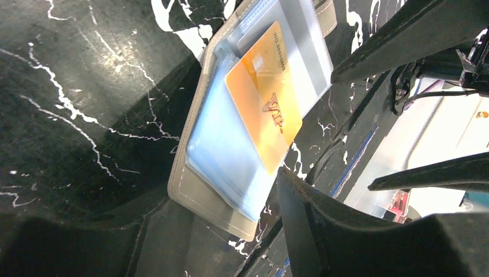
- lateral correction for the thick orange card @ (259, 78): Right
